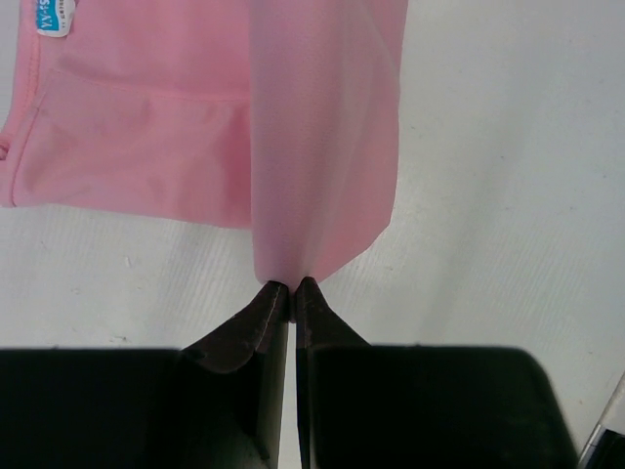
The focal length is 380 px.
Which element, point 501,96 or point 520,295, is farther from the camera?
point 520,295

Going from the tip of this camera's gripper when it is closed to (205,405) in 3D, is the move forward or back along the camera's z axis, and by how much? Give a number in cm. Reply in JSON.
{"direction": "back", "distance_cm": 10.2}

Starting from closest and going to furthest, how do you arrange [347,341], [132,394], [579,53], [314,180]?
1. [132,394]
2. [347,341]
3. [314,180]
4. [579,53]

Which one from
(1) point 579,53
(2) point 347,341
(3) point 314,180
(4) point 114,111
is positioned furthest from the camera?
(1) point 579,53

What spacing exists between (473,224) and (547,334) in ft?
0.40

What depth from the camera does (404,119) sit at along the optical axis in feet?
0.89

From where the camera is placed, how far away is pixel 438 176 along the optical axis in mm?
283

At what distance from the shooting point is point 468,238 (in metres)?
0.29

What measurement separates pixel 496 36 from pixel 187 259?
0.27 metres

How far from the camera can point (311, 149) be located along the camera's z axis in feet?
0.45

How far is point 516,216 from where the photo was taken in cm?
29.6

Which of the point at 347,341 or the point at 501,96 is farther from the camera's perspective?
the point at 501,96

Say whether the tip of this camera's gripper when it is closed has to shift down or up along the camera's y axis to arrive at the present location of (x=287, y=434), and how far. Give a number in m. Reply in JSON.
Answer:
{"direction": "down", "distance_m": 0.141}

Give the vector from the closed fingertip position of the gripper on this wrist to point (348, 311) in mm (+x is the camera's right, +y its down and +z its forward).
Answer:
(36, 38, 147)

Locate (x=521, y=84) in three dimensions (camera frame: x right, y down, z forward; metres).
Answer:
(0.156, -0.114, 0.276)

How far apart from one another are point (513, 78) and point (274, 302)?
0.867ft

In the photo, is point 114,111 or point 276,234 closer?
point 276,234

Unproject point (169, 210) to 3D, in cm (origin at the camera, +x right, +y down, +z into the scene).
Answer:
(-9.7, -2.1, 26.5)

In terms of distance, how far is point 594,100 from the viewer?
0.933 feet

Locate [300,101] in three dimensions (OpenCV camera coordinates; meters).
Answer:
(-0.003, -0.049, 0.133)

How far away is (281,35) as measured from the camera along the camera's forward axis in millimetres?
133

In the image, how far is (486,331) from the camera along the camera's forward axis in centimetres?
31.3

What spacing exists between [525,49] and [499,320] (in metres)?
0.21

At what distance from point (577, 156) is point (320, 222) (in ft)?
0.85

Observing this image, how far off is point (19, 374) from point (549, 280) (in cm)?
35.6

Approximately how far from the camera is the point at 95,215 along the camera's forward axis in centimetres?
26.3

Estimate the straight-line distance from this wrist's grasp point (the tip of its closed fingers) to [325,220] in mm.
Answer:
28
